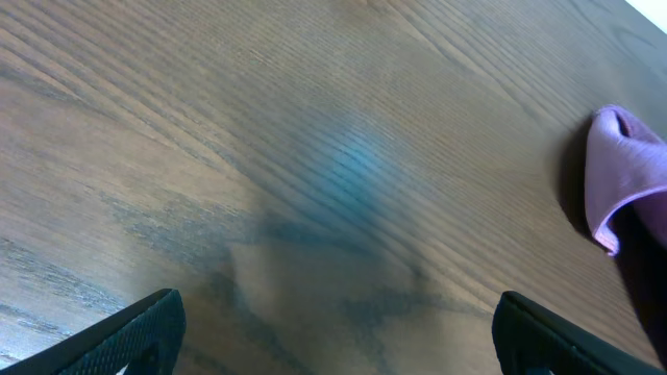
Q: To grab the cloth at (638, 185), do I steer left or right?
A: Should be right.
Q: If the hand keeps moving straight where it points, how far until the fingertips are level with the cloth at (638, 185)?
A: Approximately 14.2 cm.
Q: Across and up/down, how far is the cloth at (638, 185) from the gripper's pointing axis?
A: The gripper should go 21.3 cm to the right and 3.0 cm down.
